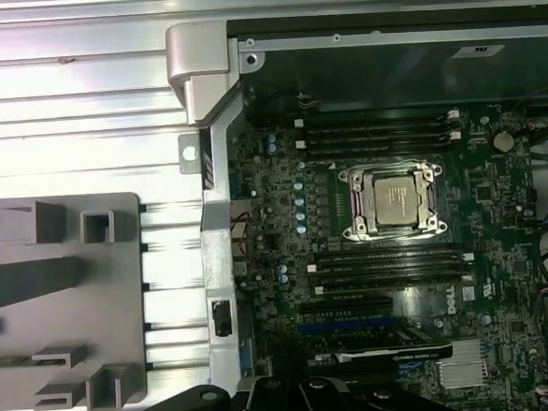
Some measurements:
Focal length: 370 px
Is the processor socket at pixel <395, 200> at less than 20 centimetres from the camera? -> no
